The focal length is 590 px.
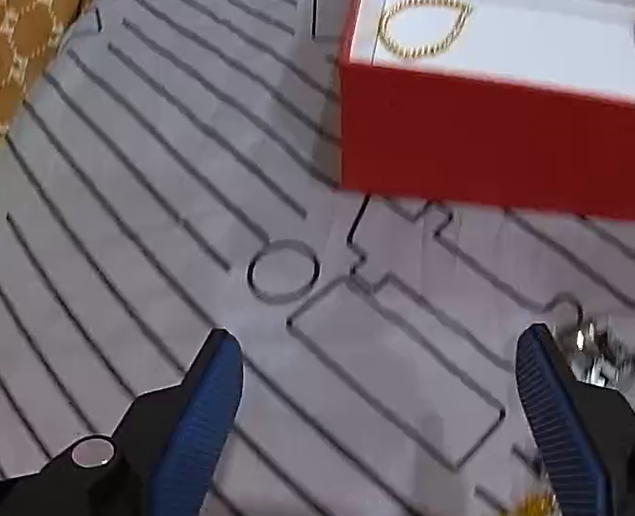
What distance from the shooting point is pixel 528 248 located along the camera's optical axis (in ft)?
0.700

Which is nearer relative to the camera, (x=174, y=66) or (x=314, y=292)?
(x=314, y=292)

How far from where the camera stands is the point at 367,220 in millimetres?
224

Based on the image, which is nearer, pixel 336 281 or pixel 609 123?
pixel 609 123

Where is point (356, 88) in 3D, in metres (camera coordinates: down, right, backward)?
(-0.055, 0.012, -0.184)

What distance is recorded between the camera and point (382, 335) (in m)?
0.198

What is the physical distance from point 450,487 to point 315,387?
0.177ft

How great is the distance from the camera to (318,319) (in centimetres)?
20.2

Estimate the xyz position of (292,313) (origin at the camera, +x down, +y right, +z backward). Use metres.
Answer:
(0.019, -0.009, -0.203)

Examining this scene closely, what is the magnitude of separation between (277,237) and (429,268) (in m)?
0.058

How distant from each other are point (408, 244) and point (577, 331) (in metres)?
0.071

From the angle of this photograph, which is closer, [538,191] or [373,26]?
[538,191]

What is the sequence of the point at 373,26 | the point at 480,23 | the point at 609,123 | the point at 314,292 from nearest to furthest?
the point at 609,123
the point at 314,292
the point at 373,26
the point at 480,23

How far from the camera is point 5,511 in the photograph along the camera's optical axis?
0.238 feet

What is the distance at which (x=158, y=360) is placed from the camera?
19.4cm

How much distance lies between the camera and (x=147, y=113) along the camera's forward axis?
10.18 inches

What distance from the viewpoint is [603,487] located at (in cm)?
7.1

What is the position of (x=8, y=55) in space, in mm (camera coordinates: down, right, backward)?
(-124, -206, -327)

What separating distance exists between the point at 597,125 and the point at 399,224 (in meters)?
0.084

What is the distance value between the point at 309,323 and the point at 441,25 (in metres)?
0.185

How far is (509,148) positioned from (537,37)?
5.16 inches

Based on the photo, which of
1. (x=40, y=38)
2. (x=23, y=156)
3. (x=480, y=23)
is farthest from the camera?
(x=40, y=38)

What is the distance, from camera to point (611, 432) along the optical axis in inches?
3.16
